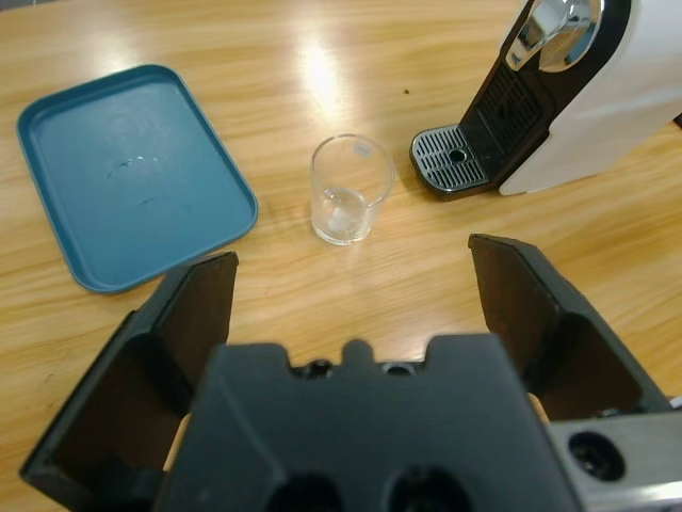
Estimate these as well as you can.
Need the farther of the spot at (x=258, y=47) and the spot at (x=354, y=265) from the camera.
the spot at (x=258, y=47)
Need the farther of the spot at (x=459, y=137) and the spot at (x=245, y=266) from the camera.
the spot at (x=459, y=137)
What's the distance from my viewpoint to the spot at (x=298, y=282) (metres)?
0.308 meters
